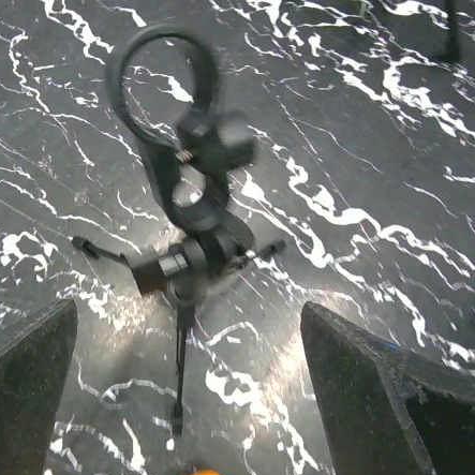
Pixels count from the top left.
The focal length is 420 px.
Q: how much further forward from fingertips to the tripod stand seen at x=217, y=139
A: 0.7 in more.
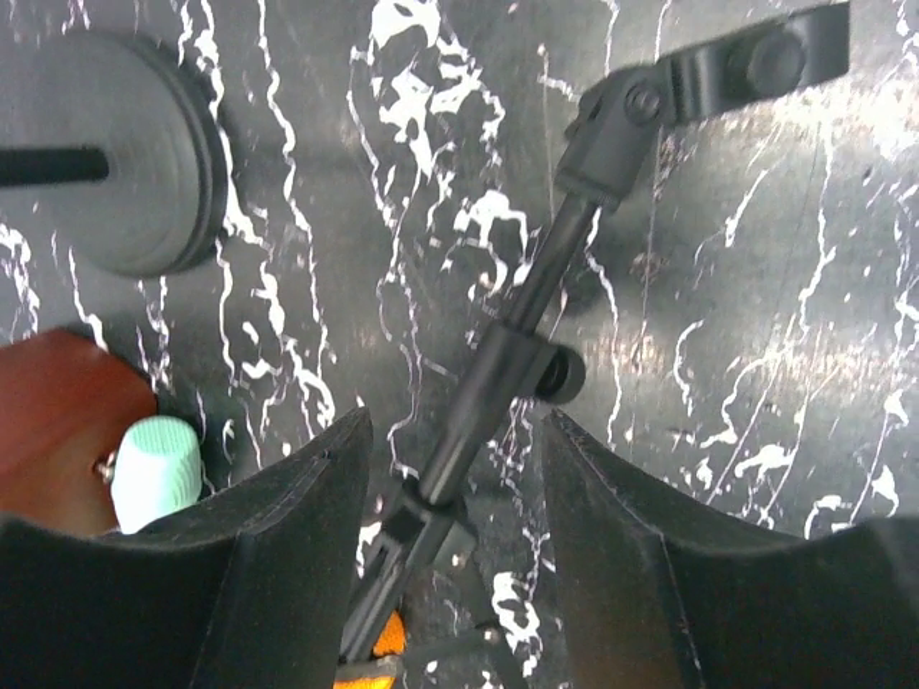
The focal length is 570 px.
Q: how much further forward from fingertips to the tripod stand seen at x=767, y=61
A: 2.9 in more.
